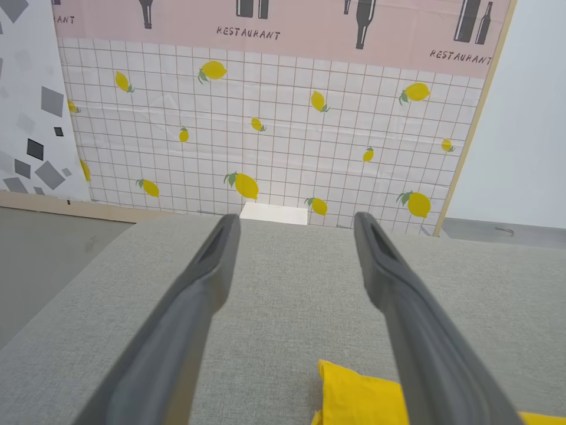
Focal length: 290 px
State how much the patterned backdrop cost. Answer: Can't tell its price from a photo.
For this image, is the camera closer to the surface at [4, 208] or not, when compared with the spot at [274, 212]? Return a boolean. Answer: false
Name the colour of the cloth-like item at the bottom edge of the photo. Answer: It is bright yellow.
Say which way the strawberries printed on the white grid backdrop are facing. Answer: Those are lemons, not strawberries.
